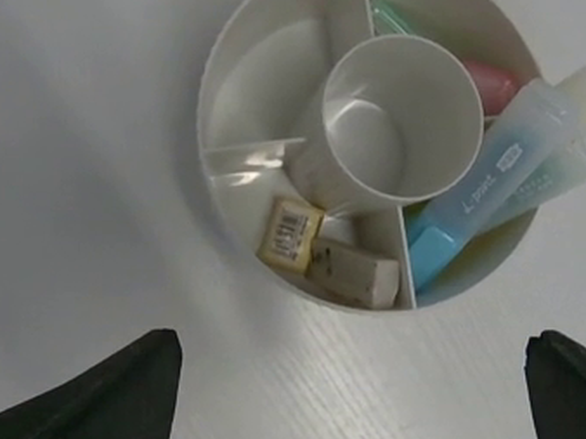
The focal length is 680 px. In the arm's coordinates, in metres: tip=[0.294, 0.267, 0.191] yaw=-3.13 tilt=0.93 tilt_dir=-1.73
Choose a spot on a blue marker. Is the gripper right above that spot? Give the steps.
Blue marker: pixel (494, 193)
Spot straight below the gripper: (265, 313)
Gap right in the image: about 0.080 m
Gap up in the image: about 0.050 m
Image right, in the arm's axes = (cos(yaw), sin(yaw)) = (cos(-3.13), sin(-3.13)) = (-1.000, -0.012)
Image up, in the arm's axes = (-sin(yaw), cos(yaw)) = (0.012, -1.000)
Move = gap right * image right + gap up * image up = 0.080 * (-1.000, -0.012) + 0.050 * (0.012, -1.000) = (-0.079, -0.051) m
Target = tip + move = (0.294, 0.267) + (-0.079, -0.051) = (0.215, 0.216) m
Distance to move = sqrt((-0.079)^2 + (-0.051)^2) = 0.094 m
Lined up (within 0.02 m)? 0.094 >= 0.02, so no
